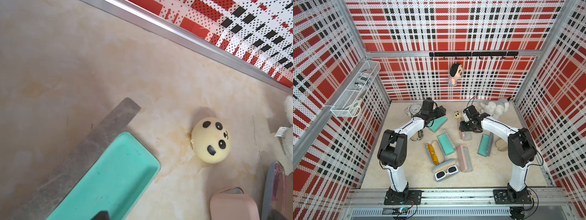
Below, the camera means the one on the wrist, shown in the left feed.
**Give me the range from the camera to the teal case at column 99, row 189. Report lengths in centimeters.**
21.2 centimeters

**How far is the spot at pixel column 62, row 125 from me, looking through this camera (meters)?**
0.224 meters

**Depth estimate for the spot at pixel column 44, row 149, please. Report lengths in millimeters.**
211 millimeters

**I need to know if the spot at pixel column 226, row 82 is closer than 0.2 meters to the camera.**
nope

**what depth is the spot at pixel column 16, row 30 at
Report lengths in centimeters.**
23.8 centimeters

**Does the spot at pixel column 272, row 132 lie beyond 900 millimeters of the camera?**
nope

